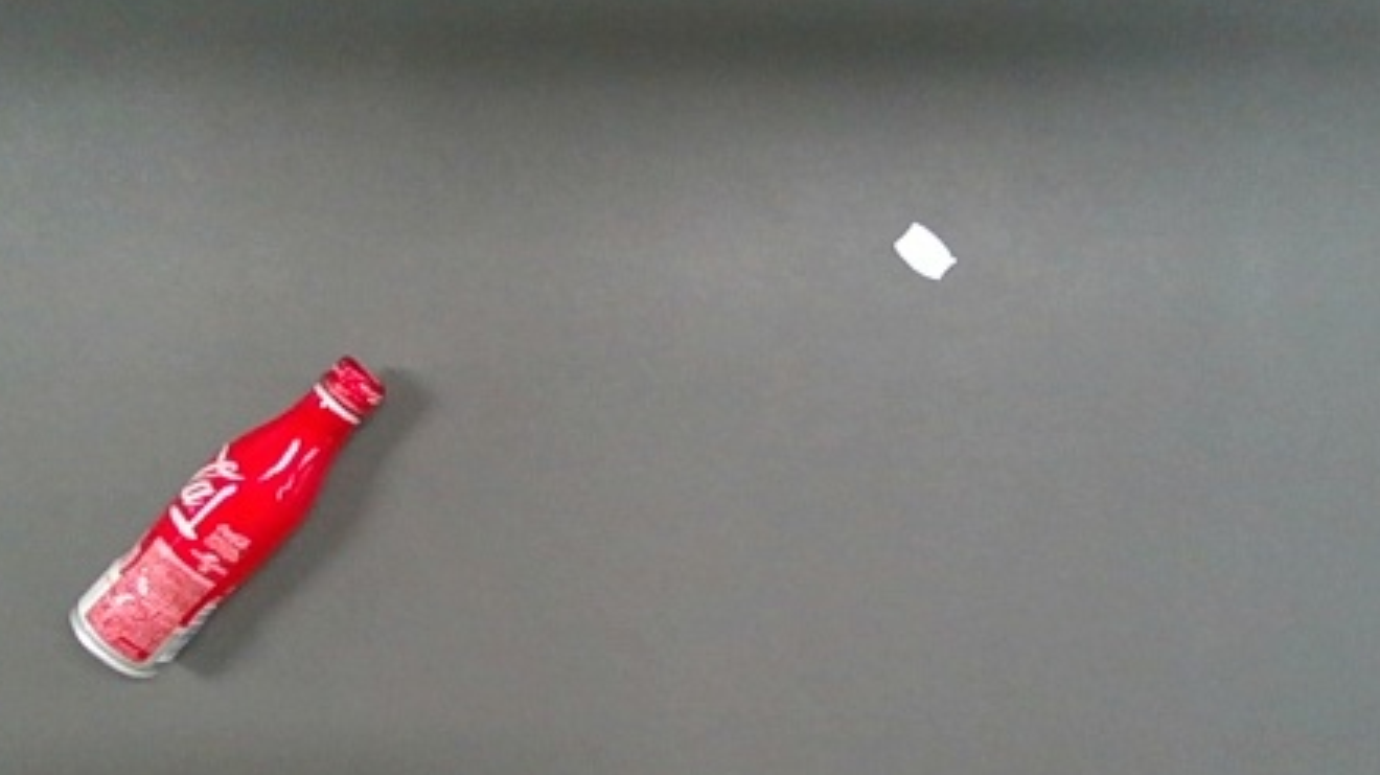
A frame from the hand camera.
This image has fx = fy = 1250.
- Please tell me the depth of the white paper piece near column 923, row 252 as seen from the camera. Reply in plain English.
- Roughly 57.9 cm from the viewpoint.
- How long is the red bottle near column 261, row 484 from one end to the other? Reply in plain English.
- That's around 17.9 cm.
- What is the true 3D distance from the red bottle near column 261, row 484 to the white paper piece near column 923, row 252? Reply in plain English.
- Around 31.9 cm, point to point.
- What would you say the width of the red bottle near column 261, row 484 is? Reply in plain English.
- About 4.8 cm across.
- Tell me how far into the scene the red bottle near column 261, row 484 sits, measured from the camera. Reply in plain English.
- About 54.7 cm from the camera.
